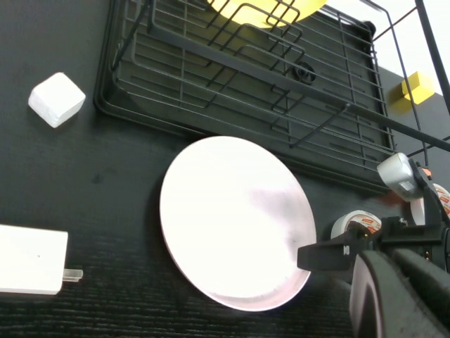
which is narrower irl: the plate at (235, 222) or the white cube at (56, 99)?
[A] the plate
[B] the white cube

B

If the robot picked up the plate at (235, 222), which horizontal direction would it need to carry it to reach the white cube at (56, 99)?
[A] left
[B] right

A

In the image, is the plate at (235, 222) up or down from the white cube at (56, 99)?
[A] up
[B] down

B

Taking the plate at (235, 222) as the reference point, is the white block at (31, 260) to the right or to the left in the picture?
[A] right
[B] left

B

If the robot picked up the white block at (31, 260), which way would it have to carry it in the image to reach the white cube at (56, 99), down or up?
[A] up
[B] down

A

